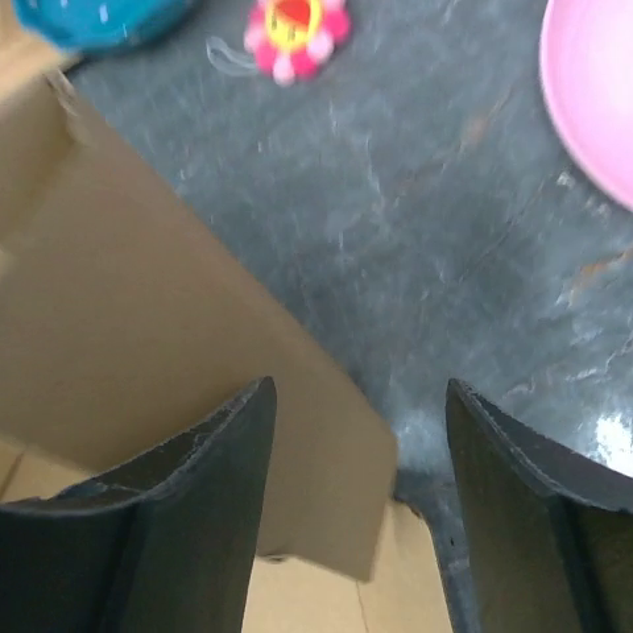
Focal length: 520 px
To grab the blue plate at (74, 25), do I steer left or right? left
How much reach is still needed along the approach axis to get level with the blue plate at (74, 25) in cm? 31.6 cm
